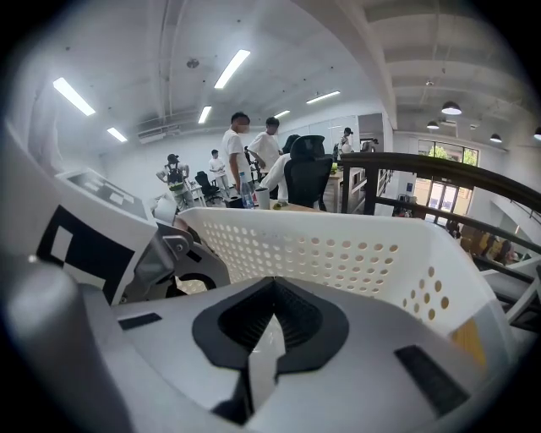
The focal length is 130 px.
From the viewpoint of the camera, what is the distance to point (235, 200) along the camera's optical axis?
770 mm

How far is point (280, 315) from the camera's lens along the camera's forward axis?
0.299ft

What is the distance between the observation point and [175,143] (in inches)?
147.57

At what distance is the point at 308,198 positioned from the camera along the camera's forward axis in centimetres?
103.1

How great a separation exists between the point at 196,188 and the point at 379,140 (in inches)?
221.27

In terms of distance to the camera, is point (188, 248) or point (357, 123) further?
point (357, 123)

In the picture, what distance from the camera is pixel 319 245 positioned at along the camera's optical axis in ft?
0.455

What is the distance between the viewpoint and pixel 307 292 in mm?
78

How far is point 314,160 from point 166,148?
18.180 feet

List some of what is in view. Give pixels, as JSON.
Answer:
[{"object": "black railing", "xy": [439, 168]}]

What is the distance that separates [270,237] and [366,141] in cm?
523.7

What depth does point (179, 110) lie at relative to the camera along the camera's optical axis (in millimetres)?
3048

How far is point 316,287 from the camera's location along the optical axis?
83 millimetres

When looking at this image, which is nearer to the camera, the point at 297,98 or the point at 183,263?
the point at 183,263

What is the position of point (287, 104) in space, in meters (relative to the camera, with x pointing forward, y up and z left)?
(4.453, 4.709, -0.561)

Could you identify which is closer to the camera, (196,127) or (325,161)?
(325,161)

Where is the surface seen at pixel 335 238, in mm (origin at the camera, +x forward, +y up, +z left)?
(123, -25, -62)

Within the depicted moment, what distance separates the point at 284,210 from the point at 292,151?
43.2 cm
